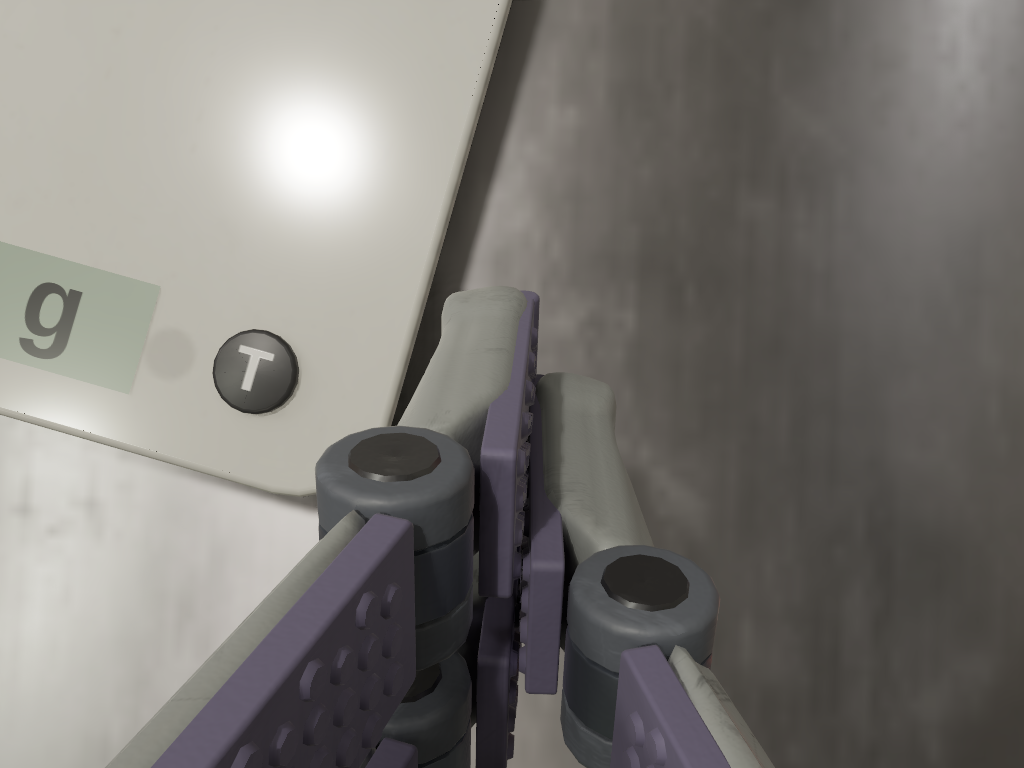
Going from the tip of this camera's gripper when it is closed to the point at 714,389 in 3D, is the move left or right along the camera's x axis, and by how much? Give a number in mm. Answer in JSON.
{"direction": "right", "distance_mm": 44}

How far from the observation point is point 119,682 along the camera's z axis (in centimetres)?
22.0

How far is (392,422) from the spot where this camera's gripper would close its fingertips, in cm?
9.3

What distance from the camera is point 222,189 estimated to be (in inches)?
8.09

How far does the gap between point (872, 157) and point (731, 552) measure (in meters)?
0.096

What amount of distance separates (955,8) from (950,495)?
111 mm

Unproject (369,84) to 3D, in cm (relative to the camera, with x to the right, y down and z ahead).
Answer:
(-3.0, -6.4, 20.5)

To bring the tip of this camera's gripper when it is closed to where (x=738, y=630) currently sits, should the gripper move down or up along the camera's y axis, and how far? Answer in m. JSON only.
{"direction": "down", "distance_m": 0.042}

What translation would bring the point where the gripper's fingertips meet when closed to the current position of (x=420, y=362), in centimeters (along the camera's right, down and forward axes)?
(-2.3, -1.8, 8.8)

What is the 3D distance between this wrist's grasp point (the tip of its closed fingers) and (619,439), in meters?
0.089

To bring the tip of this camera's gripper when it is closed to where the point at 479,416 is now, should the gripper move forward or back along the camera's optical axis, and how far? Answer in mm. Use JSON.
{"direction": "back", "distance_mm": 30}

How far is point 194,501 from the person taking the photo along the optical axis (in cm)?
22.1

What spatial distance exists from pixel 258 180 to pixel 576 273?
0.239 ft

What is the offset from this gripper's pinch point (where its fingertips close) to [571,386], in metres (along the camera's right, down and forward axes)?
(0.006, -0.013, 0.003)

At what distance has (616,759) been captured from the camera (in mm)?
92

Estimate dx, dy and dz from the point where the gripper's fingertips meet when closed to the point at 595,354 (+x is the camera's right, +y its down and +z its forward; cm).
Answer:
(1.7, -2.0, 8.7)

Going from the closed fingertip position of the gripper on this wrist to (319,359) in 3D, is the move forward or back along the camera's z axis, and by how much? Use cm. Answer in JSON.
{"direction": "forward", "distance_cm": 7.1}

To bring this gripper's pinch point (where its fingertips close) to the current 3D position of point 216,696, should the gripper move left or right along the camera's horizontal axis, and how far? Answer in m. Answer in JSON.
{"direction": "left", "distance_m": 0.021}

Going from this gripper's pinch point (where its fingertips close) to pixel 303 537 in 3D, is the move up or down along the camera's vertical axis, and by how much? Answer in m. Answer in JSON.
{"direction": "down", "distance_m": 0.022}

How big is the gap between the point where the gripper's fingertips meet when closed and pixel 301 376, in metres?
0.086
